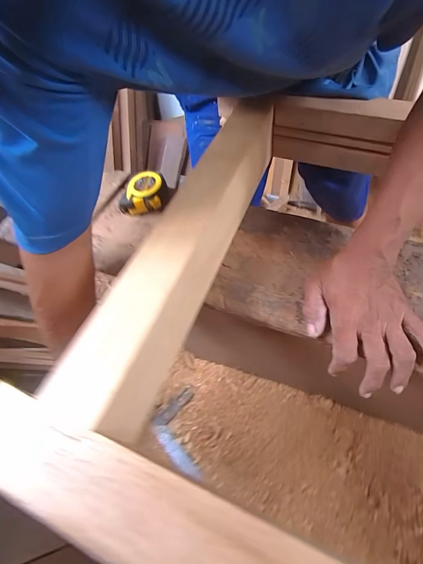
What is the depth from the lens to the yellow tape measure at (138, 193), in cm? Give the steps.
Edges: (140, 172), (140, 215)
Real span across the line of sight ≈ 7.2 cm
Span in the image = 215 − 172 = 43 px
Focal length ≈ 310 px
Depth = focal length × real span ÷ span in the image = 310 × 7.2 ÷ 43 = 51.9 cm
